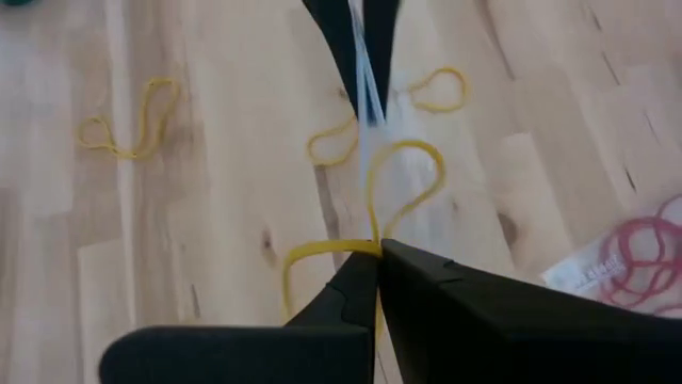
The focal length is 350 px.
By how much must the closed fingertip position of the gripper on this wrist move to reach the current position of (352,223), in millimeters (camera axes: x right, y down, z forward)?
(-3, 5, 168)

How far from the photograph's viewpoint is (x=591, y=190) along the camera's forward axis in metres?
0.259

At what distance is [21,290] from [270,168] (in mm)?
247

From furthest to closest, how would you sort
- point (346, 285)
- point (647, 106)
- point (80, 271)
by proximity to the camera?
1. point (80, 271)
2. point (647, 106)
3. point (346, 285)

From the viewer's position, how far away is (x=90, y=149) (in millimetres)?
322

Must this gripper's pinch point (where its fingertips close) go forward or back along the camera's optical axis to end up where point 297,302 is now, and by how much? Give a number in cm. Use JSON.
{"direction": "forward", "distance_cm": 16.2}

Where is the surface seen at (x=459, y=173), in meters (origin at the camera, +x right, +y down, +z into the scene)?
(0.093, -0.016, 0.274)

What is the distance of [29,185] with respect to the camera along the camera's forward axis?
323 millimetres

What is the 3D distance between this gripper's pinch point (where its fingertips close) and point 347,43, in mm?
71

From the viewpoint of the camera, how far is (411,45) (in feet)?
0.986

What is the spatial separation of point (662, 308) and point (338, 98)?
0.284m

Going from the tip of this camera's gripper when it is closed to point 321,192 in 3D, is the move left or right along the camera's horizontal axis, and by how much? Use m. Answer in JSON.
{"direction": "left", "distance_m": 0.028}

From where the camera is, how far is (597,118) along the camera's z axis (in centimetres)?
26.8

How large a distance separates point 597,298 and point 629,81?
17.1 centimetres

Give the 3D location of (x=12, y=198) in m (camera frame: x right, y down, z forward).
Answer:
(-0.311, 0.005, 0.322)

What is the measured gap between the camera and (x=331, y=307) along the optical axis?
66 millimetres

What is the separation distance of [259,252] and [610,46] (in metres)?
0.331

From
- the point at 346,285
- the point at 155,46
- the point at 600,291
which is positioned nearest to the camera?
the point at 346,285

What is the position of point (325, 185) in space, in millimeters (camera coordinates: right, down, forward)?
(-14, -7, 286)

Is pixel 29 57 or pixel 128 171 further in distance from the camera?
pixel 29 57

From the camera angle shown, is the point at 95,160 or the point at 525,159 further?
the point at 95,160

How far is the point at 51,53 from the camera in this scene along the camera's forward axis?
1.149ft

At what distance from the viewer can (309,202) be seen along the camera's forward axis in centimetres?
28.5

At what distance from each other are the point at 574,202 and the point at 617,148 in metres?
0.054

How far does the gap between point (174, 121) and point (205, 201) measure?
0.275 feet

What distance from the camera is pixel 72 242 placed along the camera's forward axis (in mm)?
306

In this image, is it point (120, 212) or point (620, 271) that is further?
point (120, 212)
